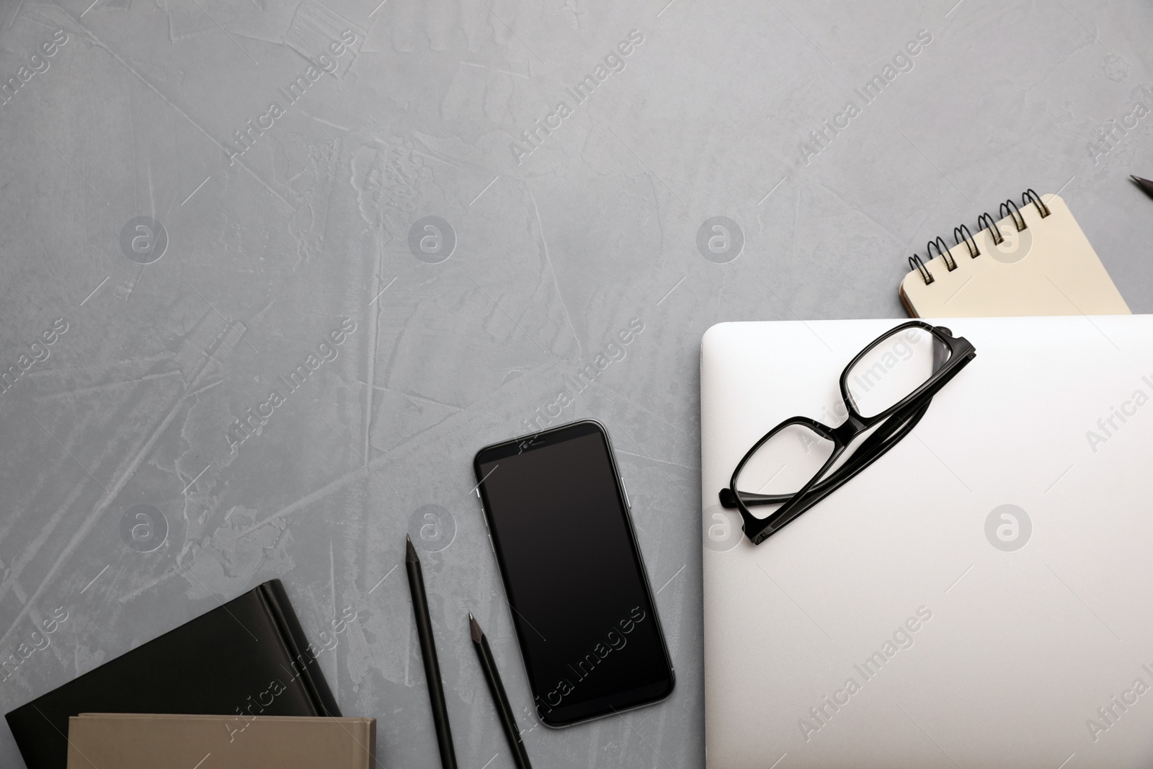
### the eyeglass temple arm at (851, 465) how wide
A rough figure will do. Write numbers in words.
Eight millimetres.

### how wide is the black smartphone at (573, 574), more than 40 millimetres? Write 1 for yes and 0 for no.
1

### what length is the metal spiral binding at (980, 225)
A rough figure will do. Write numbers in words.
Eighty millimetres.

### Estimate the real-world distance between the eyeglass temple arm at (851, 465) and the eyeglass frame at (847, 436). A rough figure will do. Write numbers in words.
Fifteen millimetres.

### Which one is closer up, the black eyeglasses at (864, 409) or the metal spiral binding at (980, 225)?
The black eyeglasses.

### Give the depth of the eyeglass frame at (847, 436) relative to the camera. A rough figure will do. Write numbers in words.
Three hundred seventy-nine millimetres.

